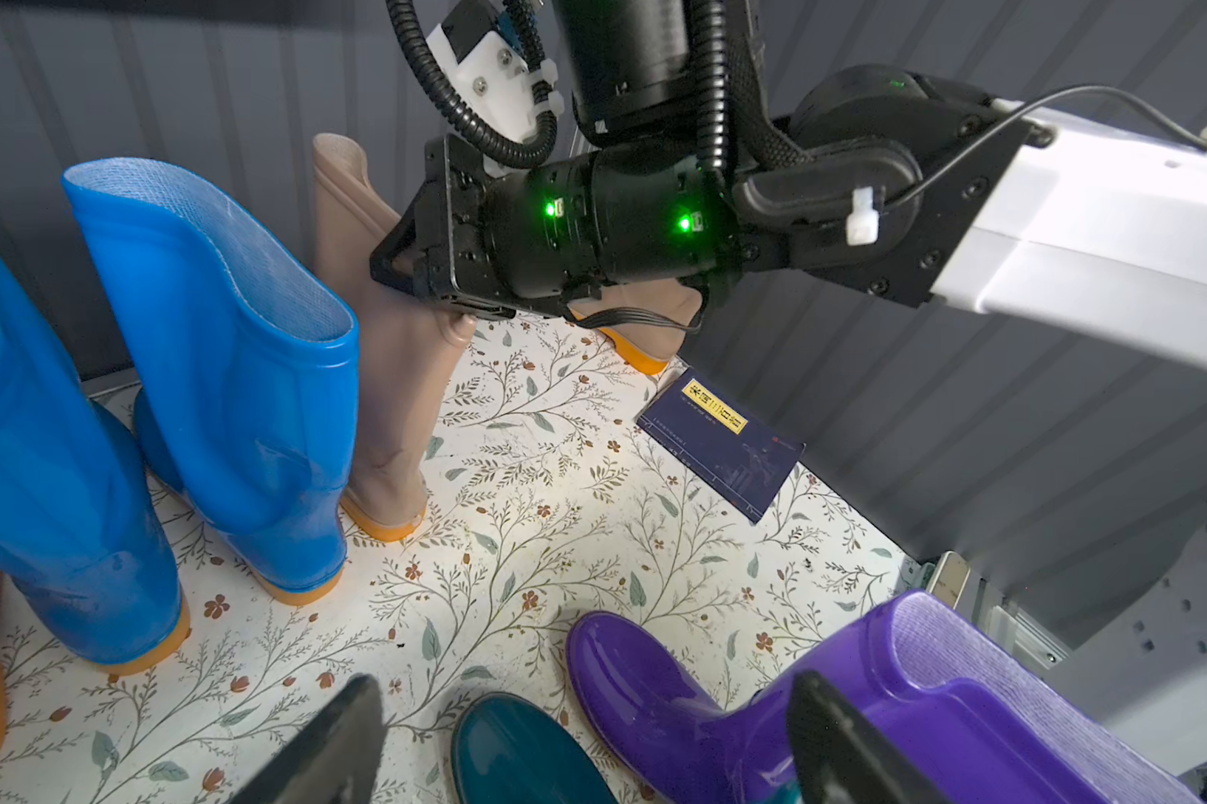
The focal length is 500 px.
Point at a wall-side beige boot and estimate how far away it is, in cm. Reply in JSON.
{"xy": [416, 337], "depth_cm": 29.2}
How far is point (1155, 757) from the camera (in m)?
0.27
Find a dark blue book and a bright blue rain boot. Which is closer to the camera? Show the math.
Dark blue book: pixel (717, 439), depth: about 63.5 cm
Bright blue rain boot: pixel (239, 334), depth: about 22.5 cm
Comparison: 22.5 < 63.5
Answer: bright blue rain boot
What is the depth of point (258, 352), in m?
0.22
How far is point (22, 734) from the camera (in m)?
0.30
